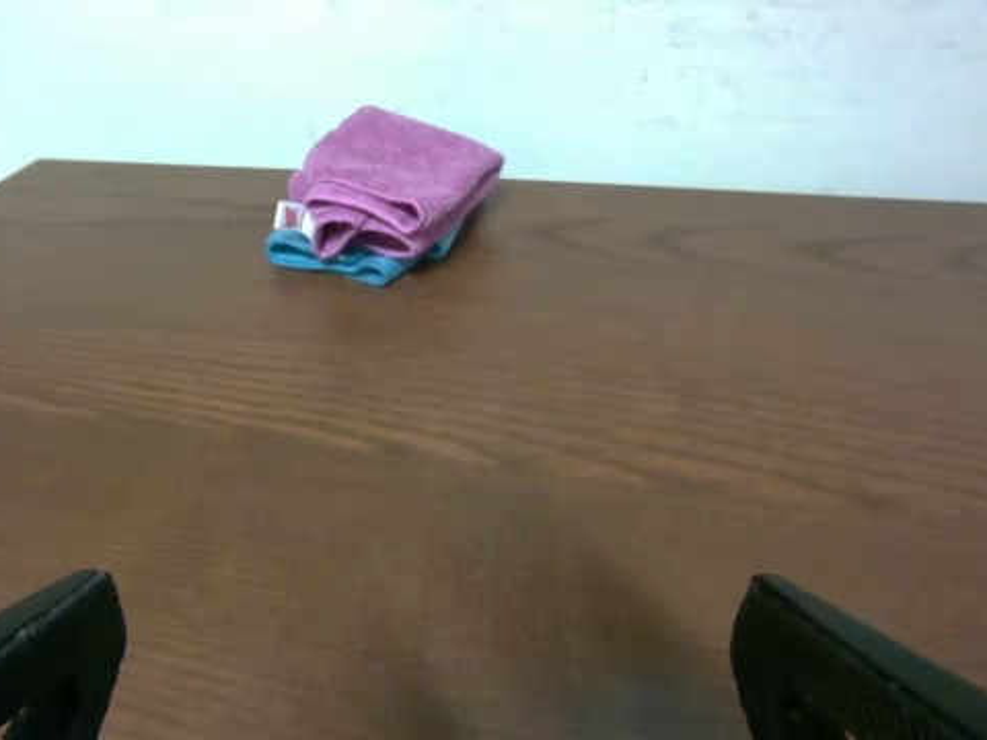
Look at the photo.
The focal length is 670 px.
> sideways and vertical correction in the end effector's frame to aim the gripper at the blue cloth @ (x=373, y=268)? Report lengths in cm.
left: 3.4, down: 6.7
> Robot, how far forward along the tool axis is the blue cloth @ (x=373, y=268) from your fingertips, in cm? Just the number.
37.5
